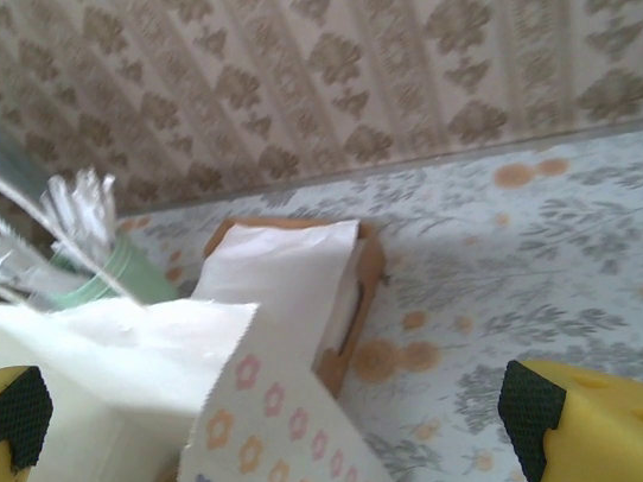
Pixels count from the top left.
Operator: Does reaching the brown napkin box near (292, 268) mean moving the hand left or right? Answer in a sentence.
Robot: To line up with the brown napkin box near (292, 268), the gripper must shift right.
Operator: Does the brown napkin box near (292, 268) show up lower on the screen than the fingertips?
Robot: No.
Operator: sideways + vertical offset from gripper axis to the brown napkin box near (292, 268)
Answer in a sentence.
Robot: To line the gripper up with the brown napkin box near (292, 268) in its own frame, it should move 1in to the right and 8in down.
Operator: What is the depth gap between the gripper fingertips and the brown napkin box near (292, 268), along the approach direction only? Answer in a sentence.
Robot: The remaining forward travel before the fingers are even with the brown napkin box near (292, 268) is 14in.
